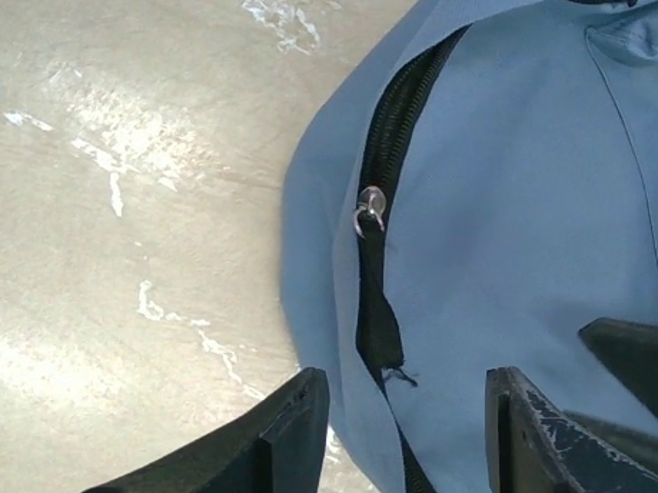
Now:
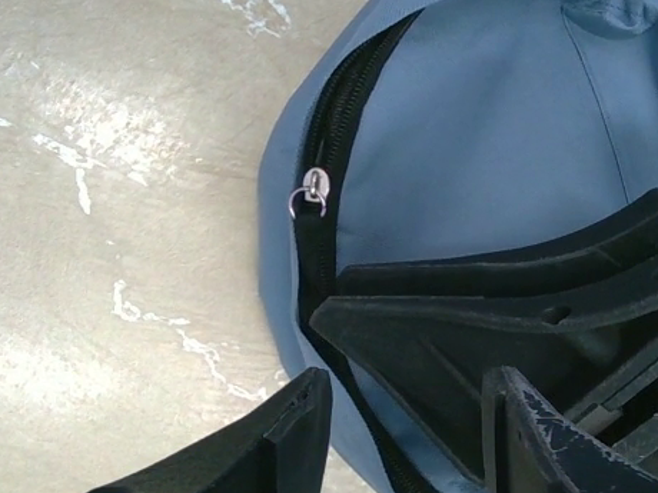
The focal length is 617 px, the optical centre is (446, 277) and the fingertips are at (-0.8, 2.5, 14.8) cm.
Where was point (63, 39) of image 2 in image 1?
[106, 50]
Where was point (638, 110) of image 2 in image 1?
out of view
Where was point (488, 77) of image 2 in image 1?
[519, 99]
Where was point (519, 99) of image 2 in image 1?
[542, 120]
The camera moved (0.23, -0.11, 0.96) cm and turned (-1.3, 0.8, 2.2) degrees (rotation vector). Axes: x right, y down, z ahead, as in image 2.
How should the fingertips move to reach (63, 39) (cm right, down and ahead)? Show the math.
In image 1: (106, 50)
Lens distortion: small
With the camera's turn undone = (106, 50) rotated by (1.3, -0.8, -2.2) degrees = (83, 46)
Shift in x = 83 - 63 = 20 px
Pixels from centre = 83 - 446 = -363 px
Depth = (focal length * move right - pixels from centre * move ahead) / shift = (617 * 0.23 - (-363) * 0.96) / 20 = (141.91 - (-348.48)) / 20 = 490.39 / 20 = 24.5 cm
Right of the camera: about -15.4 cm
Down from the camera: about -9.6 cm
Offset = (right, down, depth) - fingertips = (-15.4, -9.6, 24.5) - (-0.8, 2.5, 14.8) = (-14.6, -12.1, 9.7) cm
Between the fingers? no
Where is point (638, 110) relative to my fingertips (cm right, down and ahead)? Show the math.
In image 1: out of view, so can't triangulate
Depth: about 28.7 cm
Right of the camera = (x - centre x) * depth / focal length = (638 - 446) * 28.7 / 617 = 8.9 cm
Down from the camera = (y - centre y) * depth / focal length = (110 - 277) * 28.7 / 617 = -7.8 cm
Offset = (right, down, depth) - fingertips = (8.9, -7.8, 28.7) - (-0.8, 2.5, 14.8) = (9.7, -10.3, 13.9) cm
Between the fingers? no
